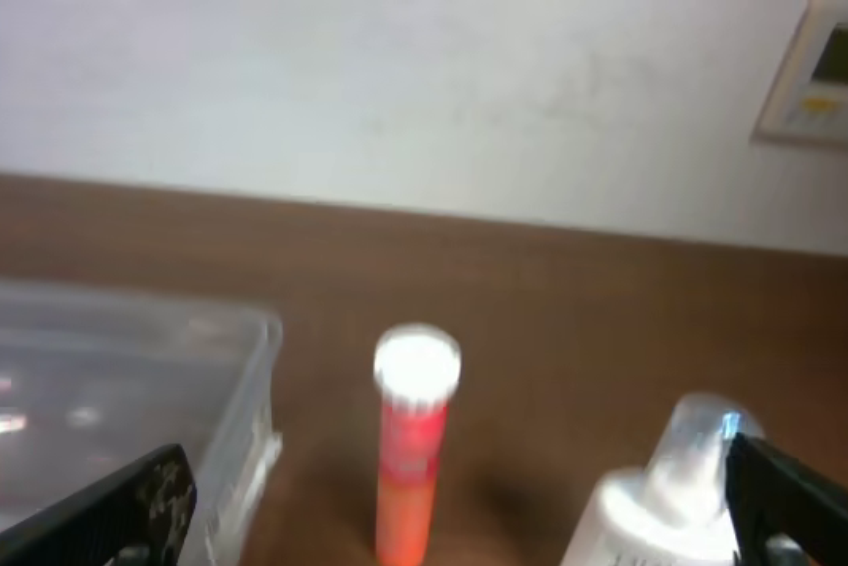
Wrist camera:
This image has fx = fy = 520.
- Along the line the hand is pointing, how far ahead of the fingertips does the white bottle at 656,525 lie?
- Approx. 6.7 centimetres.
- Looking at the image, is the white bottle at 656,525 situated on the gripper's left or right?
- Right.
